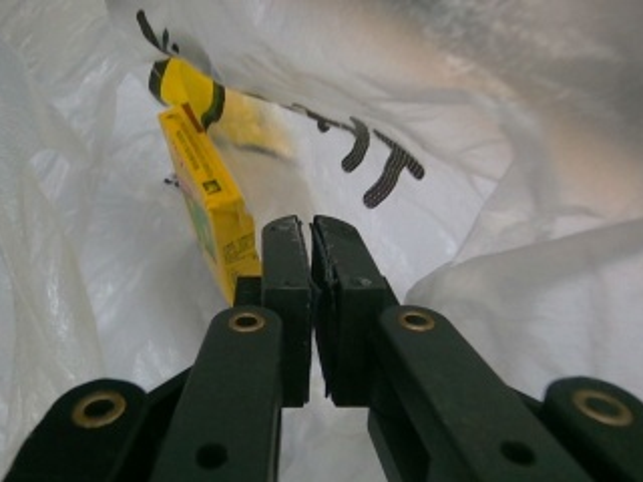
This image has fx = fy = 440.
The Euclidean distance from the surface at [31, 400] to the small yellow box seen at [209, 201] measures 157mm.
From the viewpoint of this photo, the small yellow box seen at [209, 201] is 167mm away.
The camera sees the surface at [342, 286] at a depth of 79mm.
From where the picture was taken, the surface at [467, 324] is about 259mm away.
In the depth comparison of the surface at [483, 221] and the surface at [31, 400], the closer one is the surface at [31, 400].
